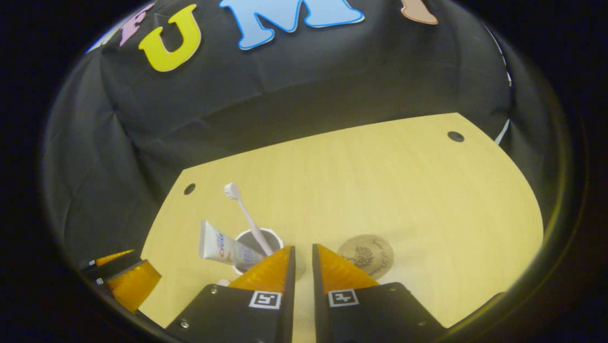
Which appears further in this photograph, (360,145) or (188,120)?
(188,120)

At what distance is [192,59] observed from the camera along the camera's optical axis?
1.187 feet

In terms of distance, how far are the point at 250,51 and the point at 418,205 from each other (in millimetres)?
595

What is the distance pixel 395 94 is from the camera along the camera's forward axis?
447 mm

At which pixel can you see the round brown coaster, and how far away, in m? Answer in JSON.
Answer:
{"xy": [366, 254], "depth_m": 0.241}

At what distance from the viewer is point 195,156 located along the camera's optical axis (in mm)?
682

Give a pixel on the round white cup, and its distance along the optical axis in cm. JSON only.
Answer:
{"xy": [280, 241], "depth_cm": 19.7}

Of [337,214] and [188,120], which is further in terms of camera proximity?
[188,120]

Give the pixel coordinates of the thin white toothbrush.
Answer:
[247, 217]

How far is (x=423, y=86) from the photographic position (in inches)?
16.09

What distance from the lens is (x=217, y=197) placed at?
1.558 ft

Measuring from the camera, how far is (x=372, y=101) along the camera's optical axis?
0.478 m

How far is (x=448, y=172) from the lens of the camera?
0.300 meters

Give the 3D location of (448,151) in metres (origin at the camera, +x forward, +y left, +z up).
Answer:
(0.343, -0.384, 0.060)

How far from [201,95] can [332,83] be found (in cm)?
43.4

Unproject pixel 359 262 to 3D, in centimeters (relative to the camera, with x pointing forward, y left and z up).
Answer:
(23.4, -8.9, -16.3)

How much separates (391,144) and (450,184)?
0.694 feet

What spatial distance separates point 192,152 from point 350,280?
801 millimetres

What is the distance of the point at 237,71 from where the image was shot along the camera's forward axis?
16.35 inches

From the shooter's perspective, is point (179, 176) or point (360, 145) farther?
point (179, 176)
